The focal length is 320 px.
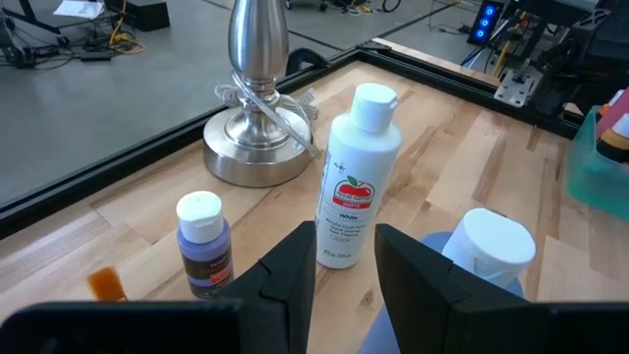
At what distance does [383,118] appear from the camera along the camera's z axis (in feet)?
0.654

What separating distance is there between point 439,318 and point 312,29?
11.773 feet

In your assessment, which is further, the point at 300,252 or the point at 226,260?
the point at 226,260

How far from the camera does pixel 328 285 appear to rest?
0.275 m

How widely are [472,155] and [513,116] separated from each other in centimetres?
18.3

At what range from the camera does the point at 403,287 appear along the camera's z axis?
0.081 meters

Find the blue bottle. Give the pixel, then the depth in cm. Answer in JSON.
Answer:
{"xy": [487, 258], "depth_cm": 11.3}

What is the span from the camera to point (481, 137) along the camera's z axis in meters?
0.501

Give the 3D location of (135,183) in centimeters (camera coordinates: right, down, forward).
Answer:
(-19.3, 0.4, 33.5)

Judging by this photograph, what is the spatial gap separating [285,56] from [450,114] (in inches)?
13.57

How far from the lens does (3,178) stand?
1.381 metres

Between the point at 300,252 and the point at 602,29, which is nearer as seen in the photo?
the point at 300,252

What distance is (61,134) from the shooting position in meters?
1.643

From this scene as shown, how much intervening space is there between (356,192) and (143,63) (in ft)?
8.591

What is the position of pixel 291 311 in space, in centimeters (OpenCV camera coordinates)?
(-0.5, 2.6, 6.3)

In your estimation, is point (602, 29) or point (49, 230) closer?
point (49, 230)

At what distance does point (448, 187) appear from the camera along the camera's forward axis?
0.397 metres

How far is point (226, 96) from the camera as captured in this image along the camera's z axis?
0.408 meters
